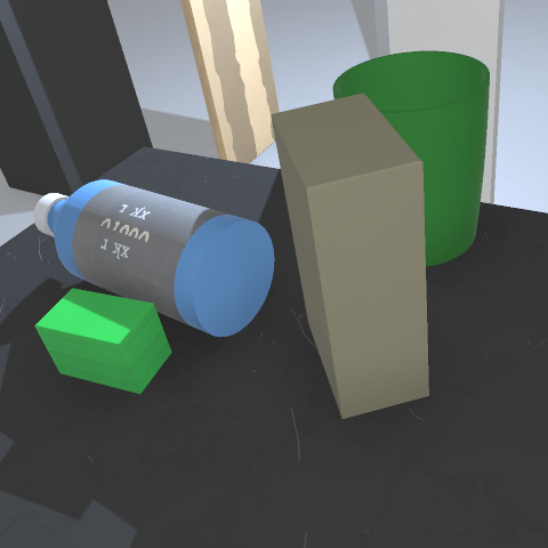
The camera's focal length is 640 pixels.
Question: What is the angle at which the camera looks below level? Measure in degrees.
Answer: Around 37 degrees

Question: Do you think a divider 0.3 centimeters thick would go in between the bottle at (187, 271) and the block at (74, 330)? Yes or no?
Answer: Yes

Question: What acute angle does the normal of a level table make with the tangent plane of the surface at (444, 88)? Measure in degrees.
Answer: Around 1 degree

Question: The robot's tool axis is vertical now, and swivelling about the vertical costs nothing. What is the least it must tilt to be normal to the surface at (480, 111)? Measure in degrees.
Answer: Around 89 degrees

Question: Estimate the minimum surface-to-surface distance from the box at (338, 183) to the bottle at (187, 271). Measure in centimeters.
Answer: Around 3.3 centimeters

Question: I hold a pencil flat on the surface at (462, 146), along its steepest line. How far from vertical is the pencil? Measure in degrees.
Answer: Around 1 degree

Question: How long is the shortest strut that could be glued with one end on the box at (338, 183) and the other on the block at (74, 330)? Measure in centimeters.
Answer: Around 8.1 centimeters

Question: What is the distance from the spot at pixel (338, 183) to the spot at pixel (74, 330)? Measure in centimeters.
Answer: Around 17.9 centimeters

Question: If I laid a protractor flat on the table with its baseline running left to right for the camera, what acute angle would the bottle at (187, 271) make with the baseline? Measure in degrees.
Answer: Around 37 degrees

